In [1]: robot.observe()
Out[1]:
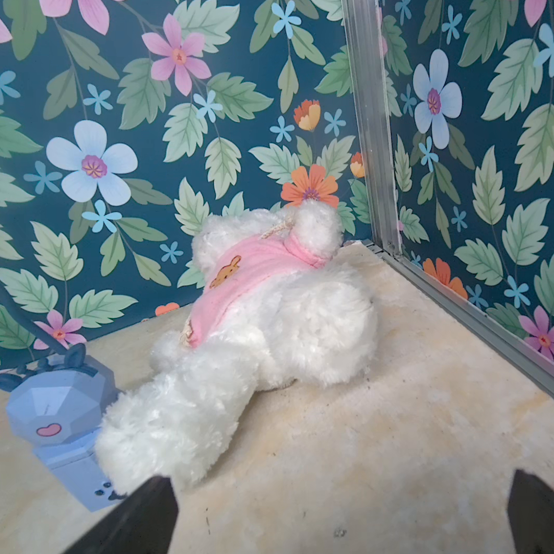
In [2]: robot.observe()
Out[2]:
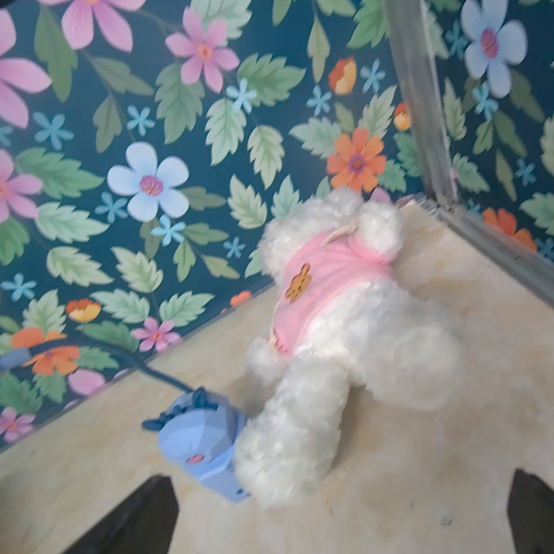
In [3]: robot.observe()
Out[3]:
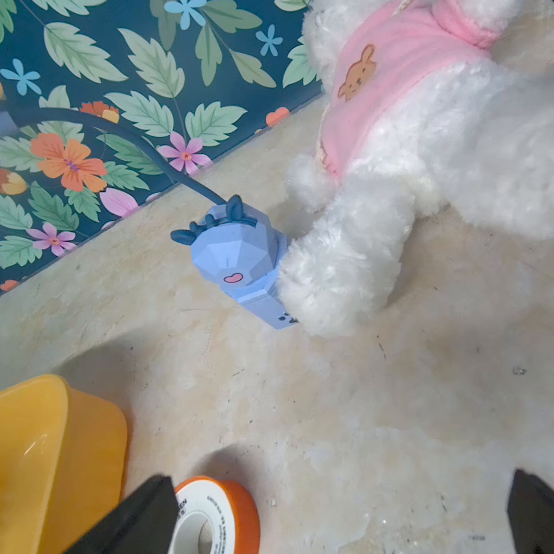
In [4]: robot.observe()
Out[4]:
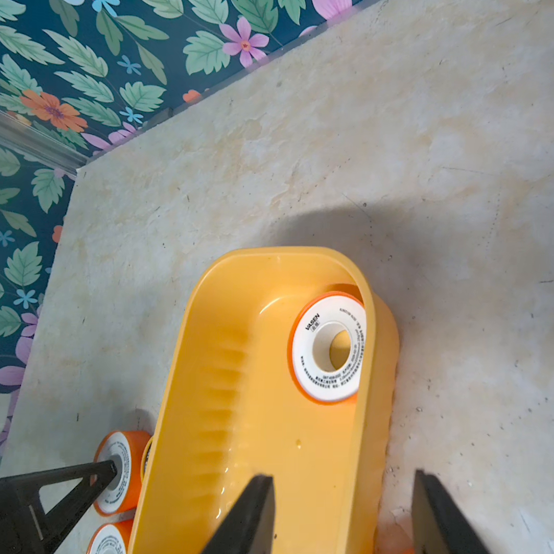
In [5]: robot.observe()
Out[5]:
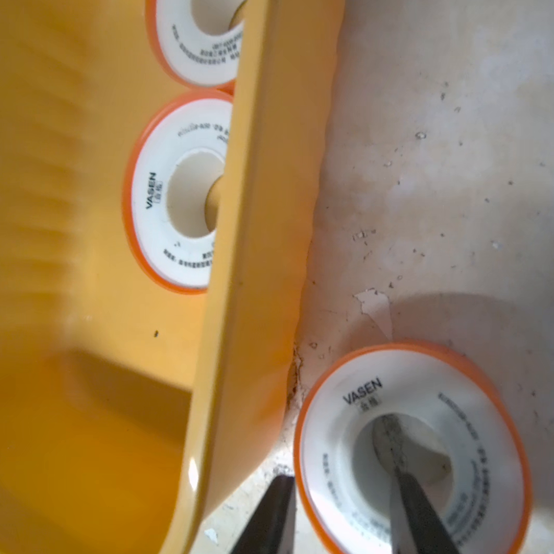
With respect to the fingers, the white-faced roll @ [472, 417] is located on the right.
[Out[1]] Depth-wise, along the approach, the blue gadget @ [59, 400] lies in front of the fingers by 4.1 in.
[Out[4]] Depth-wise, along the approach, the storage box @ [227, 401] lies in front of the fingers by 6.2 in.
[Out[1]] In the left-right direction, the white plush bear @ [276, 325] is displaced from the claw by 1.2 in to the left.
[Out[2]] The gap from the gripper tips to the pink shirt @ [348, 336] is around 6.8 in.
